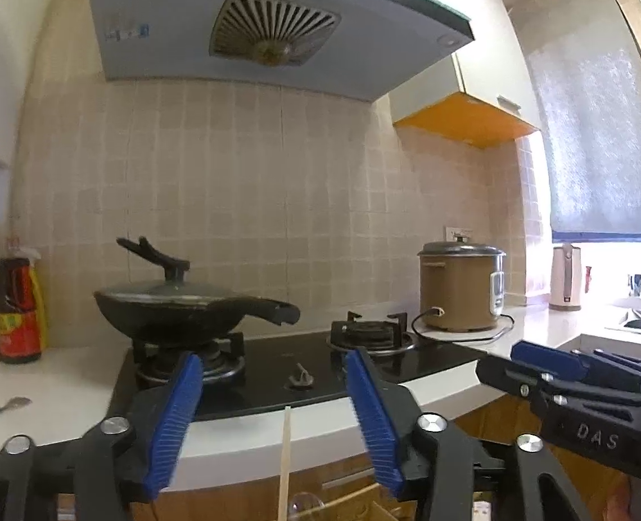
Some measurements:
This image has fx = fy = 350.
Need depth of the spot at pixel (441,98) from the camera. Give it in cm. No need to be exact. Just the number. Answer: 95
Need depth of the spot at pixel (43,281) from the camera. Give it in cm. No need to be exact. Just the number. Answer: 69
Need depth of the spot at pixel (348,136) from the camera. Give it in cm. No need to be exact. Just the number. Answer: 110
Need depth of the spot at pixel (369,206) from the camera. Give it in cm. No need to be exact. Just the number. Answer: 113
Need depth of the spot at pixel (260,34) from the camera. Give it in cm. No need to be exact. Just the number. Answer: 72
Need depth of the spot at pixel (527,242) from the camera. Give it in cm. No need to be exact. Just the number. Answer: 125
